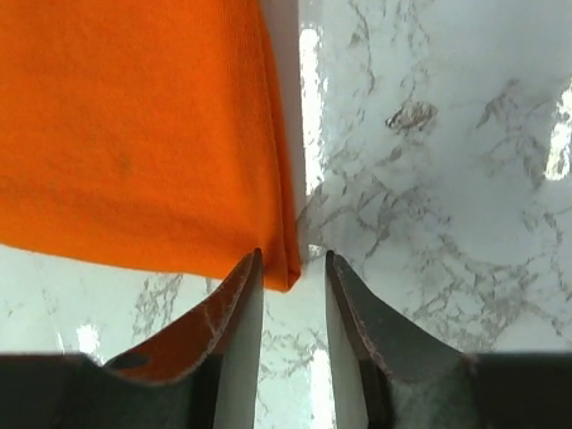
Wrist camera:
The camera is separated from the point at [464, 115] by 126 millimeters.
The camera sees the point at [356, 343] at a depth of 83 millimeters.
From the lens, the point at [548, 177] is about 124 millimeters away.
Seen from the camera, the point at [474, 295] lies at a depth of 144 millimeters.
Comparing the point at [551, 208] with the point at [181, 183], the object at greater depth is the point at [181, 183].
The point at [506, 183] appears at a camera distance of 128 millimeters.
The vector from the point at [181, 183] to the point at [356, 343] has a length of 95 millimeters.
